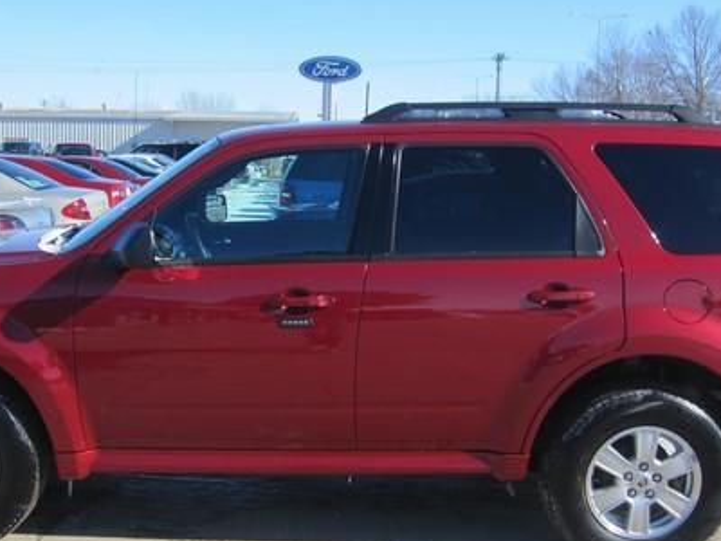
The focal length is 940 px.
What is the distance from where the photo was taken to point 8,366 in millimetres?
3798

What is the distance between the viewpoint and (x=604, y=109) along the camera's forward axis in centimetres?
424

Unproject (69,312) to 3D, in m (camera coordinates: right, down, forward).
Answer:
(-1.20, 0.17, 3.80)

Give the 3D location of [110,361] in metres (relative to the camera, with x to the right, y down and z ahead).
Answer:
(-1.03, 0.38, 3.82)

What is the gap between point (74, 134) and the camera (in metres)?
72.6

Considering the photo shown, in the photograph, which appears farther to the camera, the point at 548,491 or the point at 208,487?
the point at 208,487

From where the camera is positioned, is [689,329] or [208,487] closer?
[689,329]

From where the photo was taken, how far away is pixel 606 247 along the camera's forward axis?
3896 mm

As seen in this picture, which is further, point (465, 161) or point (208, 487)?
point (208, 487)

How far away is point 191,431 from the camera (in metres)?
3.91

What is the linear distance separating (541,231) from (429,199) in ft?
1.58

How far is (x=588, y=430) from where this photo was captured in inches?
154

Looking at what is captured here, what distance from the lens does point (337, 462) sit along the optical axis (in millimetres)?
3949

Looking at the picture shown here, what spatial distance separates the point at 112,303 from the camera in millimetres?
3791

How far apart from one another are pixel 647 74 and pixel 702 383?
55.4 metres

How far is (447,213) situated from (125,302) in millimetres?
1388

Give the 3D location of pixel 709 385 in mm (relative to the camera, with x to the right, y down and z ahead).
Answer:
(1476, 484, 4057)

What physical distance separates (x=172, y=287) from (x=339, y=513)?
4.91 feet

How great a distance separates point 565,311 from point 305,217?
115 centimetres

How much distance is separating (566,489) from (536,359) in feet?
1.86

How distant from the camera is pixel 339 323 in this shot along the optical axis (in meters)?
3.80
